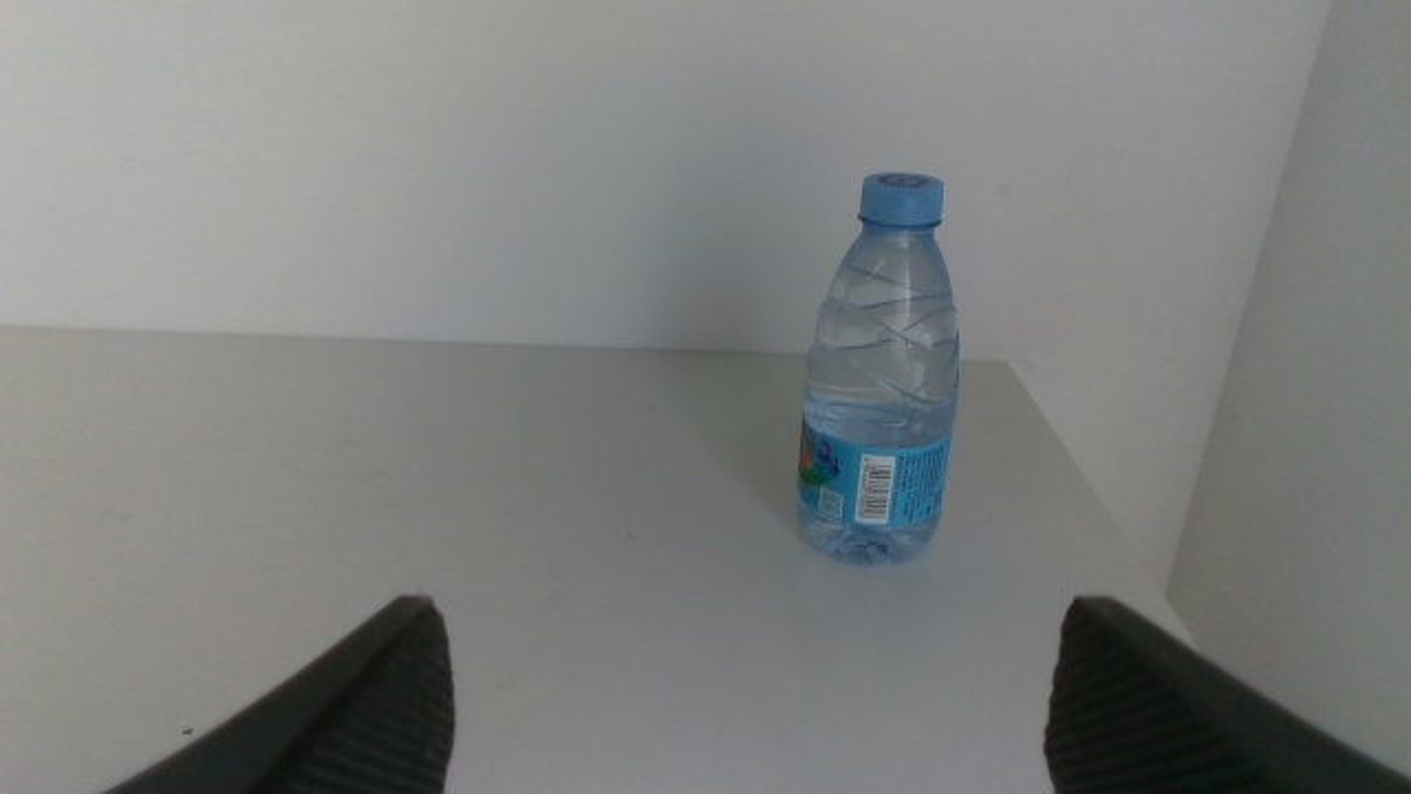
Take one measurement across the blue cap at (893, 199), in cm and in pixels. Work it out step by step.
Physical size ~ 3.1 cm
Endpoints: (860, 199), (942, 199)
Apparent size = 942 - 860 = 82 px
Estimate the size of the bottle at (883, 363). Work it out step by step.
Physical size ~ 16.8 cm
Endpoints: (863, 564), (903, 175)
Apparent size = sqrt((903 - 863)**2 + (564 - 175)**2) = 391 px
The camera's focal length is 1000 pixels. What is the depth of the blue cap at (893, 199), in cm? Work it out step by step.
Distance = focal length * physical size / apparent size = 1000 * 3.1 / 82 = 37.8 cm
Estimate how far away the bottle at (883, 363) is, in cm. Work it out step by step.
Distance = focal length * physical size / apparent size = 1000 * 16.8 / 391 = 43.0 cm
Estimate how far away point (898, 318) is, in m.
0.398
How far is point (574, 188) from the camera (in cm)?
61.1
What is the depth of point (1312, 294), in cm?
57.6
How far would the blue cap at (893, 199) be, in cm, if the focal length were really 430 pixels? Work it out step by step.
Distance = focal length * physical size / apparent size = 430 * 3.1 / 82 = 16.3 cm
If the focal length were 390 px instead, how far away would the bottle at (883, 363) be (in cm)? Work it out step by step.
Distance = focal length * physical size / apparent size = 390 * 16.8 / 391 = 16.8 cm
